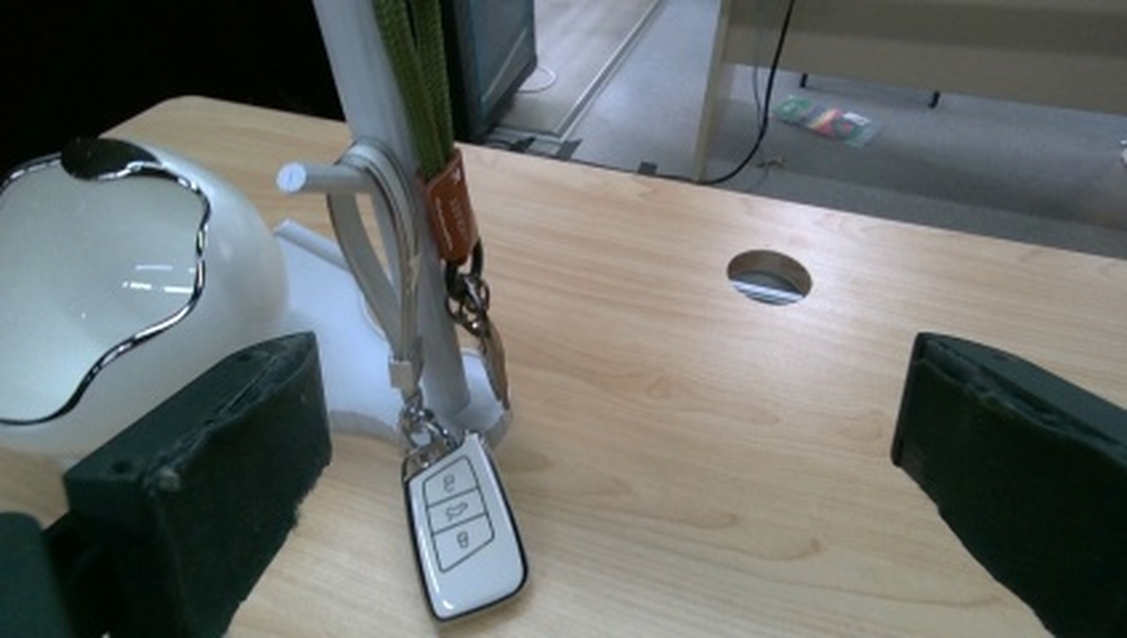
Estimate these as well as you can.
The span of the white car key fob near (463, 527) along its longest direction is 0.055 m.
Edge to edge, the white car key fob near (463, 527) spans 0.035 m.
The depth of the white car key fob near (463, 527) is 0.214 m.
